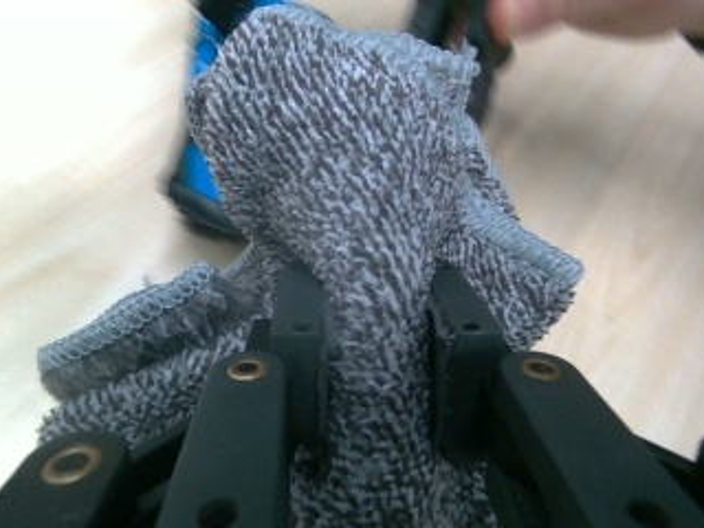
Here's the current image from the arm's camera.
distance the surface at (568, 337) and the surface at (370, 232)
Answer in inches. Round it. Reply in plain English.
From the surface at (568, 337) to the surface at (370, 232) it is 7 inches.
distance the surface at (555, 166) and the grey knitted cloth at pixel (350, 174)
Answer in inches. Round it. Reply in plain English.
From the surface at (555, 166) to the grey knitted cloth at pixel (350, 174) it is 9 inches.
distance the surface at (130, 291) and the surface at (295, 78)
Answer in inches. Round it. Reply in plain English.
From the surface at (130, 291) to the surface at (295, 78) it is 5 inches.
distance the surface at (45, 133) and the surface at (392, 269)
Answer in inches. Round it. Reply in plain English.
From the surface at (45, 133) to the surface at (392, 269) it is 8 inches.
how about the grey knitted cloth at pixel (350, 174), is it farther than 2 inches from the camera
Yes.
